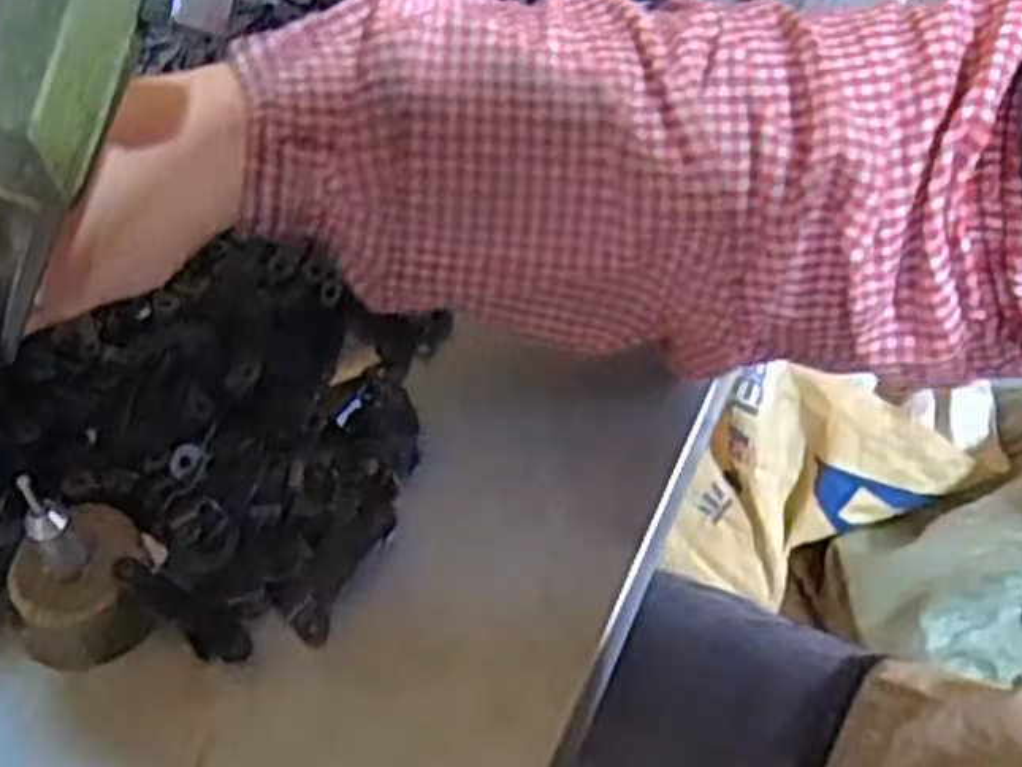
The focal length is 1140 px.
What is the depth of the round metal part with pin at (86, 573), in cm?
33.8
